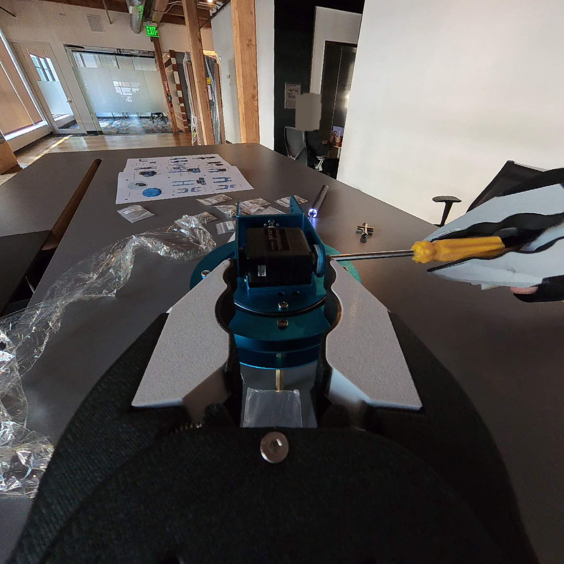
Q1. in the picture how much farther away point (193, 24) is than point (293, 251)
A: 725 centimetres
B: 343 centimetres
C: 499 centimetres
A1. B: 343 centimetres

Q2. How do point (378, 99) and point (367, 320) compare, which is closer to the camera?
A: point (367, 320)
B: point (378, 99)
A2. A: point (367, 320)

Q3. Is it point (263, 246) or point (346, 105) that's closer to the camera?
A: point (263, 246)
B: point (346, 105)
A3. A: point (263, 246)

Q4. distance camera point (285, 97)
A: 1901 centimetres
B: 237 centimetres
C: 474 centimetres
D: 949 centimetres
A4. C: 474 centimetres

